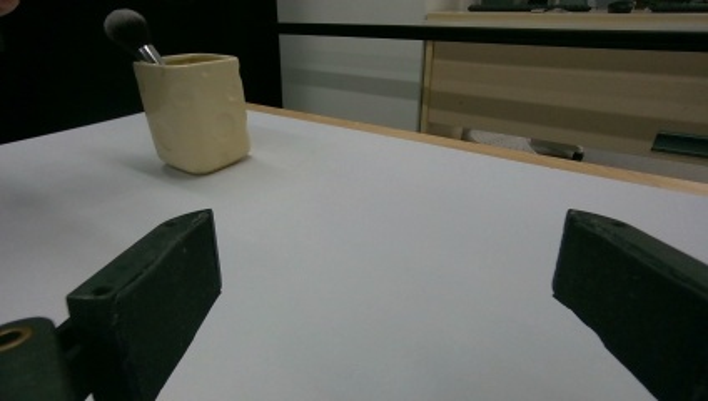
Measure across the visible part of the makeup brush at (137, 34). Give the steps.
Real size ≈ 3.2 cm
Edges: (124, 48), (148, 24)
Apparent size = √((148 - 124)² + (48 - 24)²) = 34 px
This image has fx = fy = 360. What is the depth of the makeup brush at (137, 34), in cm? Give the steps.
Depth = focal length · real size / apparent size = 360 · 3.2 / 34 = 33.9 cm
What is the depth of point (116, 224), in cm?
29.2
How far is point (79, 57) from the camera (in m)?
0.956
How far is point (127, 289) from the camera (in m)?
0.061
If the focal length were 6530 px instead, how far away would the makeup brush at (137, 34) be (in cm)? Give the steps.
Depth = focal length · real size / apparent size = 6530 · 3.2 / 34 = 614.6 cm
